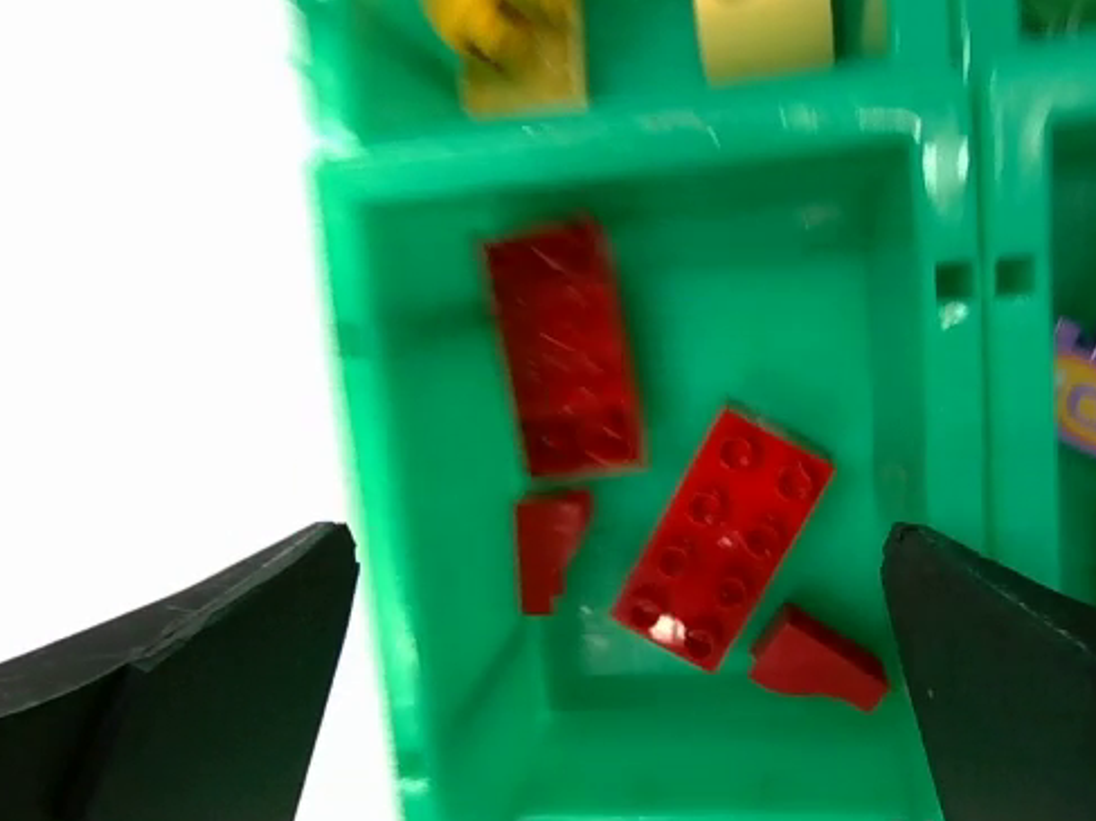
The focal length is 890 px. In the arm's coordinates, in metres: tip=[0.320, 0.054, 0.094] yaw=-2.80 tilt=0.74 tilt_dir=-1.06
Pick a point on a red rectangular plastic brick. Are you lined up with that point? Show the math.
Red rectangular plastic brick: at (748, 491)
Where the gripper would land if lowered straight down: (673, 453)
Gap right in the picture: about 0.020 m
Gap up in the picture: about -0.006 m
Picture right, in the arm's axes = (cos(yaw), sin(yaw)) = (cos(-2.80), sin(-2.80)) = (-0.942, -0.335)
Picture up, in the arm's axes = (-sin(yaw), cos(yaw)) = (0.335, -0.942)
Move = gap right * picture right + gap up * picture up = 0.020 * (-0.942, -0.335) + (-0.006) * (0.335, -0.942) = (-0.021, -0.001) m
New position = tip + move = (0.320, 0.054) + (-0.021, -0.001) = (0.299, 0.053) m
Distance to move = sqrt((-0.021)^2 + (-0.001)^2) = 0.021 m
Lined up (within 0.02 m)? 0.021 >= 0.02, so no
